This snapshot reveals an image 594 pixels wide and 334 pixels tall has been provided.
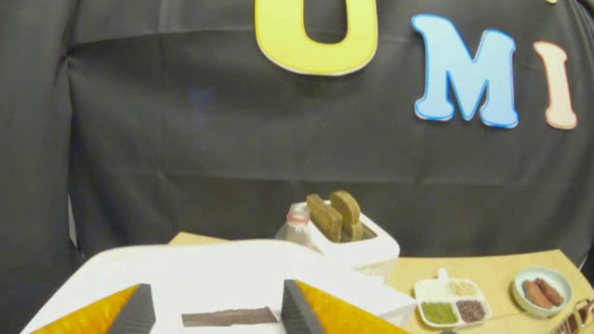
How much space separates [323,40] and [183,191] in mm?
481

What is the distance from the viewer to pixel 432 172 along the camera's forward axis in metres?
0.608

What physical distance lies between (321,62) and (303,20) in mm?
112

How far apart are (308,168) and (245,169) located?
0.431ft

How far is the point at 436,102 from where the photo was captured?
1.872 feet

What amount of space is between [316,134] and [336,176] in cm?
10.7

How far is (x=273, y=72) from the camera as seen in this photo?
1.897ft

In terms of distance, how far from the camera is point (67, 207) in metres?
0.595

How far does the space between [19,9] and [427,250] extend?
118.4cm

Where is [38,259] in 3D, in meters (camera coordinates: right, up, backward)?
(-0.602, -0.271, -0.482)

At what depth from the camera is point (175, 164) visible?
0.619 meters

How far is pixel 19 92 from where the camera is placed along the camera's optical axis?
427mm

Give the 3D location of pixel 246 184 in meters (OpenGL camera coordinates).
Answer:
(-0.106, -0.043, -0.625)

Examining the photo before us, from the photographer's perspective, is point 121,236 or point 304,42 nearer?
point 304,42

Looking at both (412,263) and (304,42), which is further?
(412,263)

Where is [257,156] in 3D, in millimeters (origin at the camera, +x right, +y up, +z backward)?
(-81, 24, -617)

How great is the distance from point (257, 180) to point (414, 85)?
1.330 ft

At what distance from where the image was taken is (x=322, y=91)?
1.920ft

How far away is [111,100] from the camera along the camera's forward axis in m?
0.572

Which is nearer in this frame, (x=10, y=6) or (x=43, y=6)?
(x=10, y=6)

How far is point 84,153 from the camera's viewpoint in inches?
22.64
